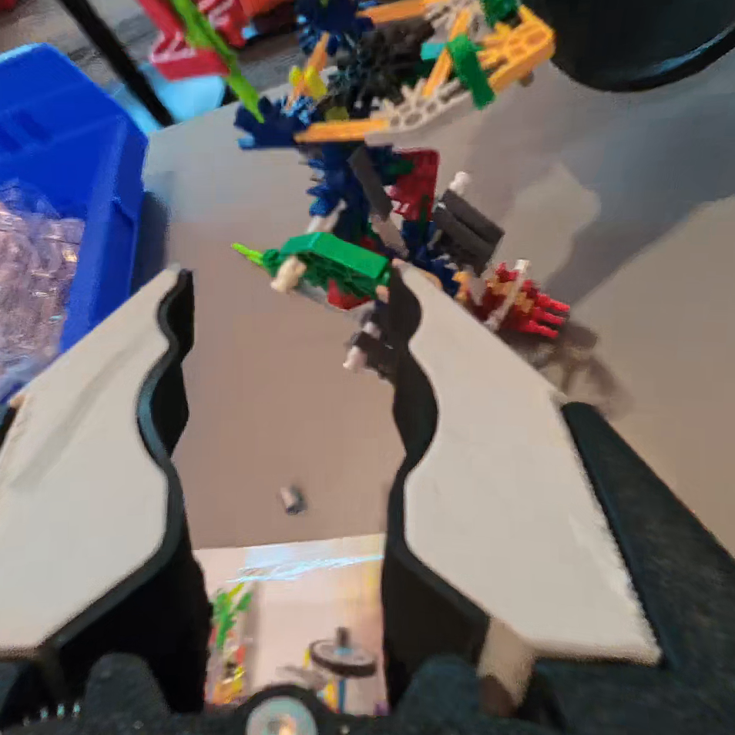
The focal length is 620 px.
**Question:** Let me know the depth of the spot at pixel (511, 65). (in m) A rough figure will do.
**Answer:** 0.12

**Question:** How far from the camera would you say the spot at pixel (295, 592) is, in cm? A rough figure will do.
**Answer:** 26

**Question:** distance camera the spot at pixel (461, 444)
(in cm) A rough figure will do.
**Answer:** 9

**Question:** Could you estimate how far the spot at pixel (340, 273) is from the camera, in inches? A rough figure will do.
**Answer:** 6

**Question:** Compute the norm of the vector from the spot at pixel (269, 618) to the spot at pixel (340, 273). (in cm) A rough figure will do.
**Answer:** 16

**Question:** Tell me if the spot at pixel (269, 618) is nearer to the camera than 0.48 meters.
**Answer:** yes

